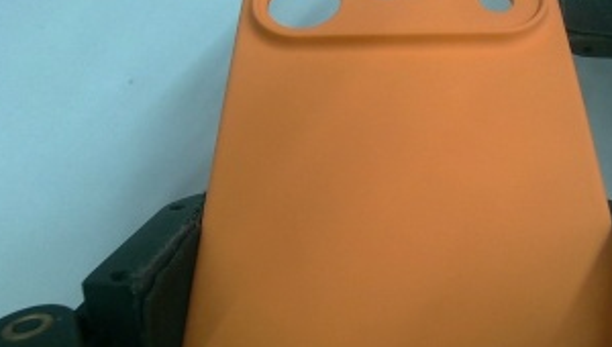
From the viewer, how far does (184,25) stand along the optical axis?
17.9 cm

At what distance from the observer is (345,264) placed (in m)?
0.074

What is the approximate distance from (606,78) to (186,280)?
0.184 m

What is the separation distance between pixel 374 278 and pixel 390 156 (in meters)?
0.022

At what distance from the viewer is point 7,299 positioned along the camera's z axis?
0.140 metres

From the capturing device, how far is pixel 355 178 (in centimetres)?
7.9

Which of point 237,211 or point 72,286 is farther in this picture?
point 72,286

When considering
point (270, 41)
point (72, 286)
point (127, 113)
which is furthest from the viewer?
point (127, 113)

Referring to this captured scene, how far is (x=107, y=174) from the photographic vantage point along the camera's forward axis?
0.509 feet

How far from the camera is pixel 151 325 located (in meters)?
0.065

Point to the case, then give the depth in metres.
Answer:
(400, 229), 0.074 metres

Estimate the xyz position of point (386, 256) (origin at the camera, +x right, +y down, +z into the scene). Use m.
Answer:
(0.014, 0.014, 0.073)

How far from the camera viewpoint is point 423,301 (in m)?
0.070

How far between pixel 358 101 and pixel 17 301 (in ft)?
0.400

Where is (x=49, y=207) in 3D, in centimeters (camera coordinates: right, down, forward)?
(-8.2, 1.1, 15.1)

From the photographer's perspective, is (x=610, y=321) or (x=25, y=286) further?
(x=25, y=286)

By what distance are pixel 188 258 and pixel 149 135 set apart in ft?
0.315

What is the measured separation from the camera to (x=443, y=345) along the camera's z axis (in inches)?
2.63
